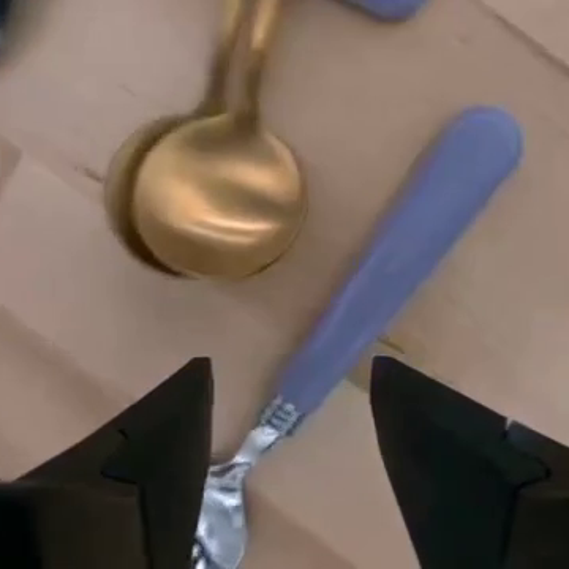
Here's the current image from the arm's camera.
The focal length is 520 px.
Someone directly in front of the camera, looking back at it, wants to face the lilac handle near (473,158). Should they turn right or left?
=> Left
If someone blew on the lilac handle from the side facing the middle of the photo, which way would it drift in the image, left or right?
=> Right
